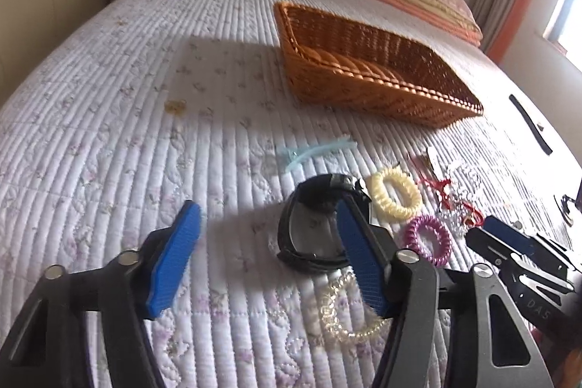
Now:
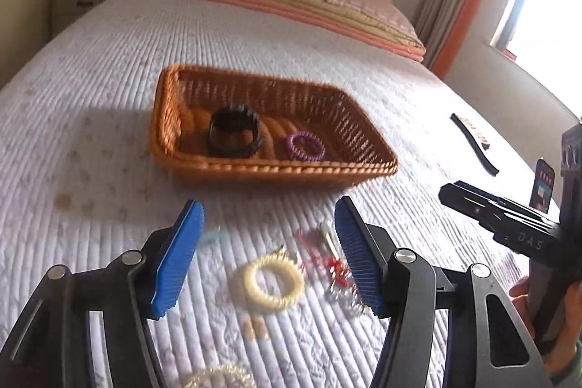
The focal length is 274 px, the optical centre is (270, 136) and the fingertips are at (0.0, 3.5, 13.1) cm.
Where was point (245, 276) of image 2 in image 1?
[371, 185]
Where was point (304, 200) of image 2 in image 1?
[406, 130]
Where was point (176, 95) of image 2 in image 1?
[289, 26]
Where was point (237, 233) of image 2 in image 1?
[357, 148]
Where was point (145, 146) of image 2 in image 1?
[258, 69]
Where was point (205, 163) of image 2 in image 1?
[341, 69]
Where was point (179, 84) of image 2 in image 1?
[288, 19]
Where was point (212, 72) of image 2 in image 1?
[318, 13]
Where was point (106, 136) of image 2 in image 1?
[216, 58]
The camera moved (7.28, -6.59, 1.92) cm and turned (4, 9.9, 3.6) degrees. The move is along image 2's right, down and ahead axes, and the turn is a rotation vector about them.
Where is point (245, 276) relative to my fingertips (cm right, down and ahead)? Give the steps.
Match in image 1: (371, 185)
Lens distortion: too large to triangulate
Depth by eye ~ 21.1 cm
Right of the camera ~ -2.1 cm
Down from the camera ~ 12.0 cm
Offset = (right, down, depth) - fingertips = (-2.1, 12.0, 21.1) - (0.0, 3.5, 13.1) = (-2.1, 8.5, 8.0) cm
Between the fingers? no
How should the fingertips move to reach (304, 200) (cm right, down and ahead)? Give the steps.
Match in image 1: (406, 130)
Lens distortion: large, but it mostly cancels out here
With the camera's turn undone = (406, 130) rotated by (-4, -9.9, -3.6) degrees = (351, 142)
Parallax in y = 142 - 200 = -58 px
Pixels from centre = 142 - 136 = 6 px
Depth = (focal length * move down - pixels from centre * move ahead) / parallax = (274 * (-6.59) - 6 * 1.92) / (-58) = (-1805.66 - 11.52) / (-58) = -1817.18 / (-58) = 31.3 cm
Right of the camera ~ 4.0 cm
Down from the camera ~ 7.6 cm
Offset = (right, down, depth) - fingertips = (4.0, 7.6, 31.3) - (0.0, 3.5, 13.1) = (4.0, 4.1, 18.2) cm
Between the fingers? no
